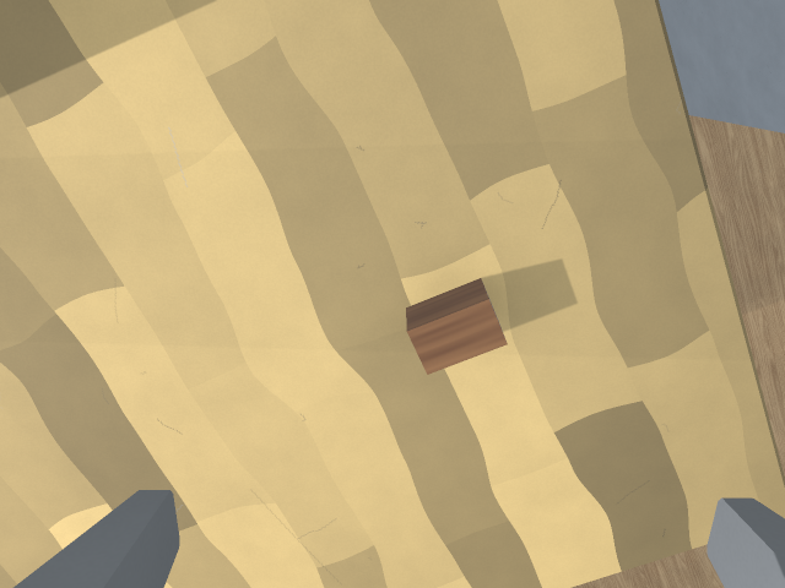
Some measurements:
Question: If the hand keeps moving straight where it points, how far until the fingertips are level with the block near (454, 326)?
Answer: 4 inches

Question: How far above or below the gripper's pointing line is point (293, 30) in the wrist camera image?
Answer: up 4 inches

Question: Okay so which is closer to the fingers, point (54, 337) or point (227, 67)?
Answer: point (227, 67)

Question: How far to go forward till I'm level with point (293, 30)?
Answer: 5 inches

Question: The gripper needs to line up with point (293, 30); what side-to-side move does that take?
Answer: left 2 inches

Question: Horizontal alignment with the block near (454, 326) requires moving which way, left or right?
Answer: right

